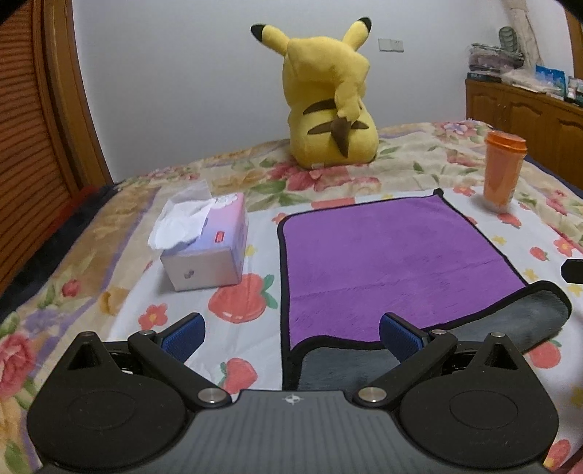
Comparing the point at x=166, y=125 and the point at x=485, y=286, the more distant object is the point at x=166, y=125.
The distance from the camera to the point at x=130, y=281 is thirty-seven centimetres.
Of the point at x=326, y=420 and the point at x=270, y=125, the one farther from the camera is the point at x=270, y=125.
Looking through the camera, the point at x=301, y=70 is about fifty-one centimetres away.
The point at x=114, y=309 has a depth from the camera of thirty-two centimetres.
